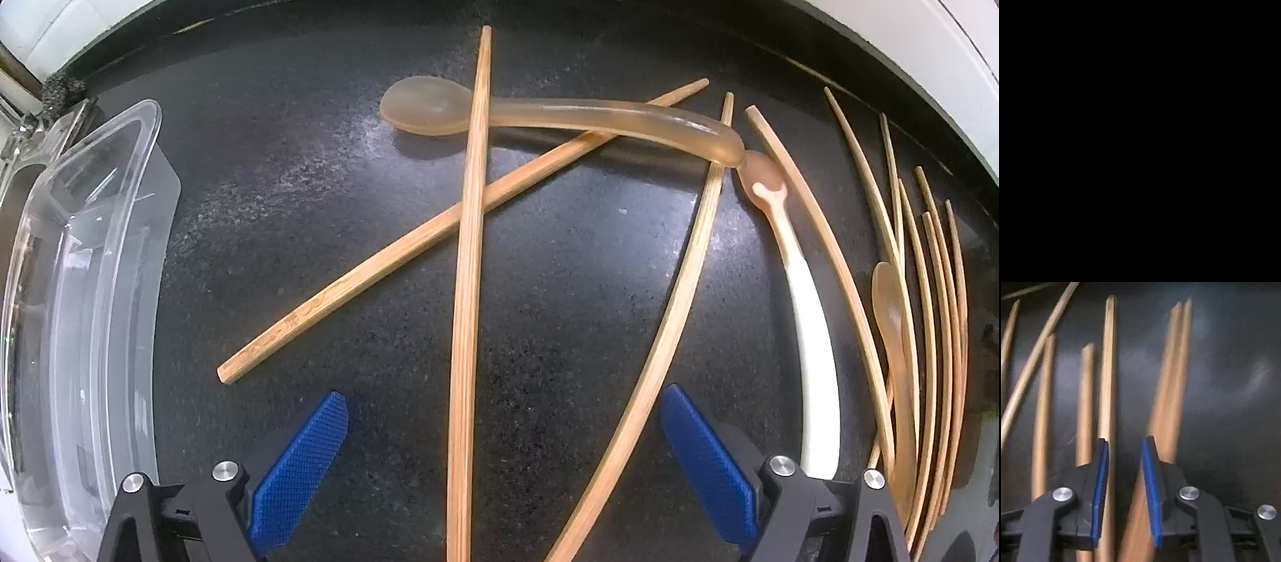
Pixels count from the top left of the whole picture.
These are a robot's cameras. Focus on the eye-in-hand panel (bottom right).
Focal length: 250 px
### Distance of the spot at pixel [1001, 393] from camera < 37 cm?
Yep.

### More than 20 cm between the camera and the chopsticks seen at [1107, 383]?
Nope.

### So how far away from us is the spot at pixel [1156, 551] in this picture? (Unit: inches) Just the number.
4.3

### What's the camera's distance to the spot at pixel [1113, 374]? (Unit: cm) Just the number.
13.9

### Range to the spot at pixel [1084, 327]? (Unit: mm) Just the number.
154

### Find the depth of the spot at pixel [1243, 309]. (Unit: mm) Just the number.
130

